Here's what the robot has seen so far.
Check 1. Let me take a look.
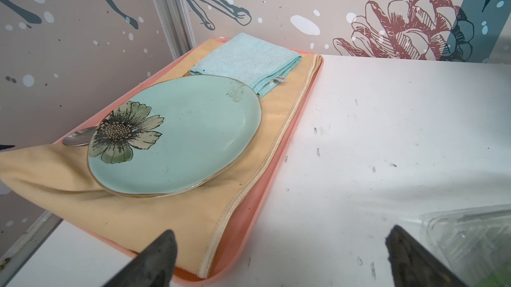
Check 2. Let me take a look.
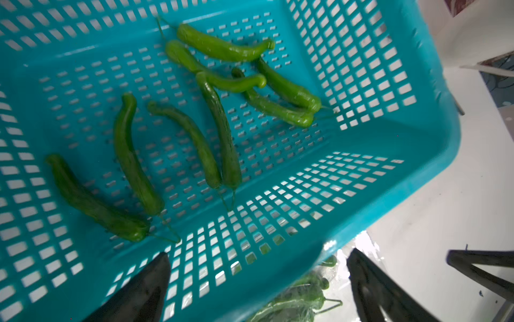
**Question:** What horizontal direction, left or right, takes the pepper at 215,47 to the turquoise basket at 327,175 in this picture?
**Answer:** right

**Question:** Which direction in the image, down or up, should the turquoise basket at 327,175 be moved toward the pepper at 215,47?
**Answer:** up

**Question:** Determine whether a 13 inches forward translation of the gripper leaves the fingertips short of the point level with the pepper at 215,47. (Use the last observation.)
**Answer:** no

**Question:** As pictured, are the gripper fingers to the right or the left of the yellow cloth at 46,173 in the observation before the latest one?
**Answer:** right

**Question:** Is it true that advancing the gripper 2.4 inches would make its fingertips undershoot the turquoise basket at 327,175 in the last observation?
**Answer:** yes

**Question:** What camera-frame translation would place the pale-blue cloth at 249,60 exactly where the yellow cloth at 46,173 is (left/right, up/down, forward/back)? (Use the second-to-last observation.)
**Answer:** 7.2 inches to the left, 5.9 inches down, 6.5 inches back

